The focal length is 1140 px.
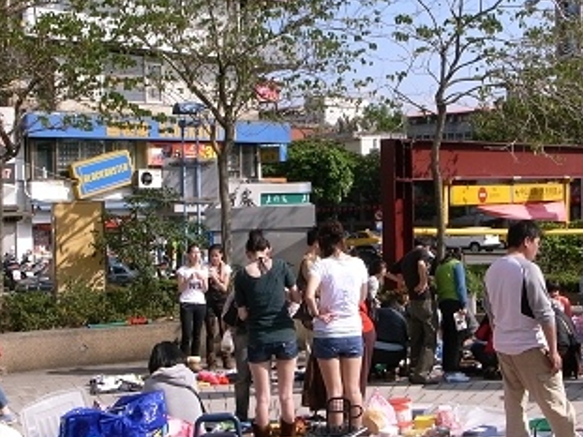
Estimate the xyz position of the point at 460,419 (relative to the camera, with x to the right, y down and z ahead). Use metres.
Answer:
(1.40, 1.67, 9.40)

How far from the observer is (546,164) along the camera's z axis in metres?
17.3

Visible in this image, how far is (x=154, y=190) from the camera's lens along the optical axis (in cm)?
2119

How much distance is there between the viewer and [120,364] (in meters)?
14.9

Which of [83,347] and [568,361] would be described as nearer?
[568,361]

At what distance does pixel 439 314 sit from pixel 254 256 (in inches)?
184

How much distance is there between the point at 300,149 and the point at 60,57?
1648 inches

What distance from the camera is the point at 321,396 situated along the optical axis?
9.28 metres

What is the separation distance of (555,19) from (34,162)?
25336 mm

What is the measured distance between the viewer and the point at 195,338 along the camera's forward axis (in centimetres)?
1393

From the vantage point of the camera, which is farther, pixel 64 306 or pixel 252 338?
pixel 64 306

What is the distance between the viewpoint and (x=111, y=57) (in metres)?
17.2

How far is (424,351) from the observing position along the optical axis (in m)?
12.2

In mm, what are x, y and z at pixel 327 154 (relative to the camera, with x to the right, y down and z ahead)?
(1845, -3287, 58723)

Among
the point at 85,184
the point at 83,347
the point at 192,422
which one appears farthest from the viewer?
the point at 85,184

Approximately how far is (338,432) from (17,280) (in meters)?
24.0

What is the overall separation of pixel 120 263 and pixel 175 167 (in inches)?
118

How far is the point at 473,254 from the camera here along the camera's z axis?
118 feet

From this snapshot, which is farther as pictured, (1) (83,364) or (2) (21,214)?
(2) (21,214)

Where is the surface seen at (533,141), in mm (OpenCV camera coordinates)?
(3827, -1216, 17882)

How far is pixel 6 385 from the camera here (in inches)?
529

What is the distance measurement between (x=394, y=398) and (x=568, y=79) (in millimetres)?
8466

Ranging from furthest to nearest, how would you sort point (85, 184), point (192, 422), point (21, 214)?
point (21, 214)
point (85, 184)
point (192, 422)
